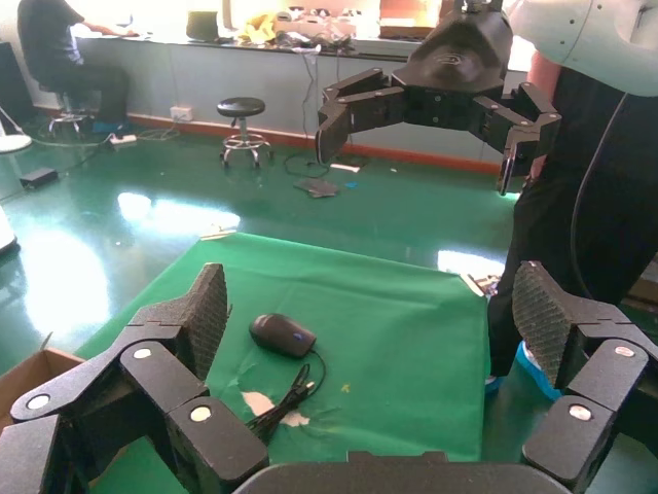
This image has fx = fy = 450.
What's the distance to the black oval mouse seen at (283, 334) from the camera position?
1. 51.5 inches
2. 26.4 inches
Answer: 2.
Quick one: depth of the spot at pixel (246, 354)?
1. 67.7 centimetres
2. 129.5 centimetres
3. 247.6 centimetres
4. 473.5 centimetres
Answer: 1.
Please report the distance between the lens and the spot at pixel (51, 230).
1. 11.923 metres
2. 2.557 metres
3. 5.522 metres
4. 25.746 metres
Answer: 2.
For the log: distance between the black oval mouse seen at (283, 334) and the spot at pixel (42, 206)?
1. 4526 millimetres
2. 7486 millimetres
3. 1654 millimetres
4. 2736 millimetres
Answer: 4.
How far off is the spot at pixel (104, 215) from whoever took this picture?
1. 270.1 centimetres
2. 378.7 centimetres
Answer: 1.
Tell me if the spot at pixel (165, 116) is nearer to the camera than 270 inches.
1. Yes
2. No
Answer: 1.
